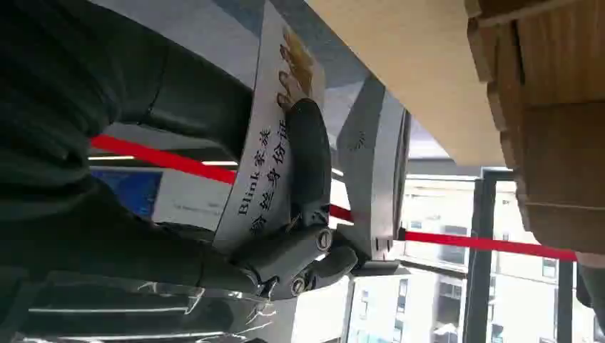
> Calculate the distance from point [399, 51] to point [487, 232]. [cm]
around 307.3 centimetres
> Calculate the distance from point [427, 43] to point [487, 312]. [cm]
around 313.9 centimetres
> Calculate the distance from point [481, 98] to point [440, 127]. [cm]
around 9.0 centimetres
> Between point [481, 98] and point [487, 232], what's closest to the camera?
point [481, 98]
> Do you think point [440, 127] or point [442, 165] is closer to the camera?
point [440, 127]
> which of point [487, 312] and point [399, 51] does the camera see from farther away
point [487, 312]
